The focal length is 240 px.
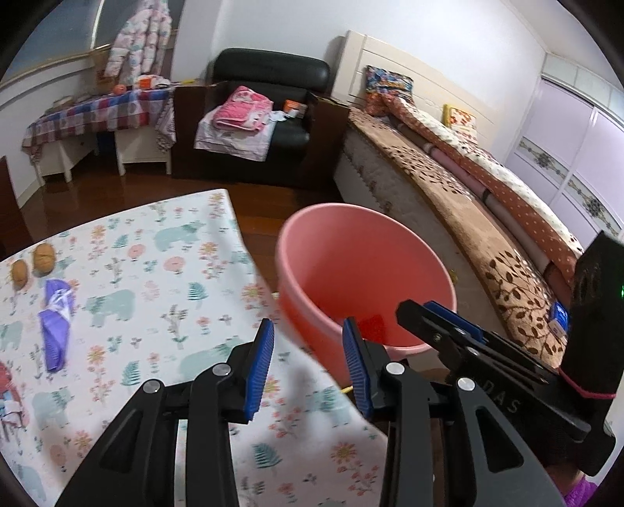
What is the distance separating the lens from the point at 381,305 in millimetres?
398

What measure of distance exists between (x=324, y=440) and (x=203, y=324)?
14.7cm

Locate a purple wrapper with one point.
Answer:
(55, 328)

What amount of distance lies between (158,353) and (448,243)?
2.043 feet

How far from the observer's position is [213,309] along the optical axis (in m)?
0.216

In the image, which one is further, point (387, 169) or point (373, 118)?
point (373, 118)

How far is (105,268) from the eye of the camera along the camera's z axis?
20.2 centimetres

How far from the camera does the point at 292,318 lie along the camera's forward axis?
8.98 inches

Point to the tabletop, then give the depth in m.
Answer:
(164, 273), 0.226 m

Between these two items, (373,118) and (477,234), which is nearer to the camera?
(477,234)

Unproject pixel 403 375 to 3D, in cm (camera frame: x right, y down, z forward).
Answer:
(3.2, 3.8, 7.2)

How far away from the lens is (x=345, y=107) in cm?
101.3

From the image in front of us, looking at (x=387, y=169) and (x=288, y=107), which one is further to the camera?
(x=288, y=107)

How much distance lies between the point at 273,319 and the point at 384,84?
1.780 metres

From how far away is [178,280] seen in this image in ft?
0.739

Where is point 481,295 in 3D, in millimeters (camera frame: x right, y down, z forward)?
(375, 66, 424)

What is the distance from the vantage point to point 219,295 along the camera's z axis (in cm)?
22.8

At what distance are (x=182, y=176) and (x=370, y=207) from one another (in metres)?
1.041

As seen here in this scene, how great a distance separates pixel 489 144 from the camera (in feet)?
5.746
